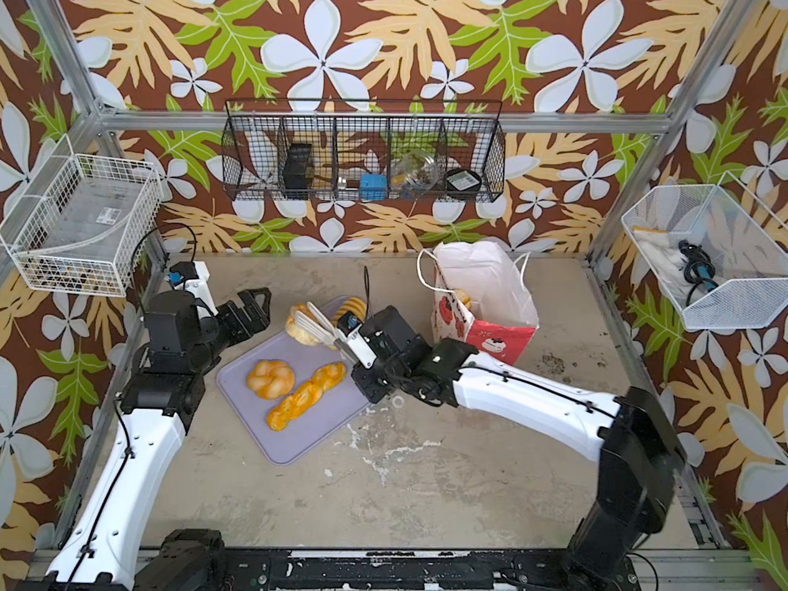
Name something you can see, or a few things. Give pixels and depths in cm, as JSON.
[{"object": "round braided bun", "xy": [268, 380], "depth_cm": 96.3}, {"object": "white cloth in basket", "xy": [662, 251], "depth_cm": 86.6}, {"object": "black base rail", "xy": [205, 574], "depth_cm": 64.1}, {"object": "white wire basket", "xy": [86, 220], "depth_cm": 81.0}, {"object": "black box in basket", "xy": [296, 167], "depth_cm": 102.8}, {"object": "clear glass bowl", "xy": [418, 176], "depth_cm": 97.1}]
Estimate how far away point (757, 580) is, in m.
0.760
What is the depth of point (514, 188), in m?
1.116
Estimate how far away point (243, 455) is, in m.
0.890
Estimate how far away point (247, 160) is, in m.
1.037
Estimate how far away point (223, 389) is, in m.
0.968
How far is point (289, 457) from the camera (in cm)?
87.8
